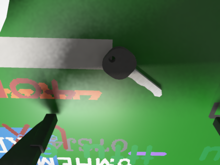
Q: What's the distance to the spot at <51, 48> from the camera position?
A: 4 inches
Q: Is the spot at <108, 81> less than 8.3 inches out from the lens? Write 1 for yes and 0 for no.
A: 1
Q: Tell me the distance from the viewpoint to the key at <127, 68>.
A: 4 inches
Q: Depth estimate for the spot at <99, 122>, please.
A: 5 inches
Q: What's the as-the-crow-flies distance from the spot at <115, 108> to the spot at <101, 32>?
A: 2 inches
Q: Give an estimate of the distance between the key at <127, 68> and the spot at <175, 107>.
A: 2 inches
Q: Estimate the distance between the camera and the spot at <101, 32>.
A: 4 inches
Q: Estimate the true distance between the spot at <51, 48> and the spot at <0, 137>.
A: 4 inches
